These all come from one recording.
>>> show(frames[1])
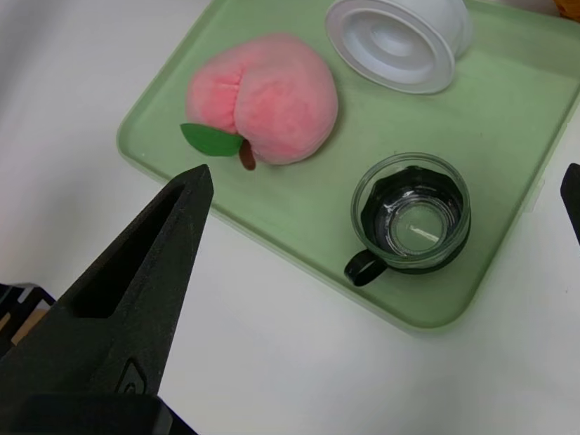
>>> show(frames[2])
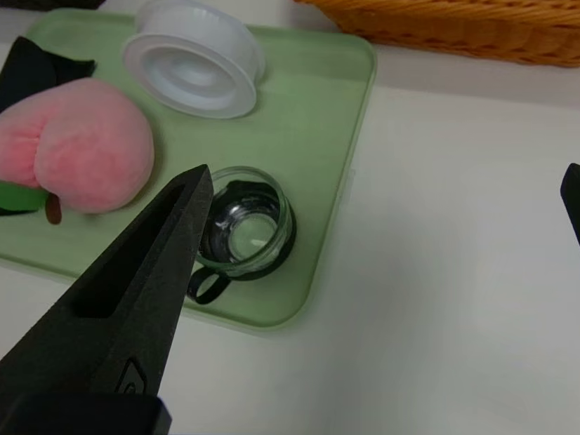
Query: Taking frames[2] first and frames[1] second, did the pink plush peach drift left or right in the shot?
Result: Right.
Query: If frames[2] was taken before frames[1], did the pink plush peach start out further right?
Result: No.
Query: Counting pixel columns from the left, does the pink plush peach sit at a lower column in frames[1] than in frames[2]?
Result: No.
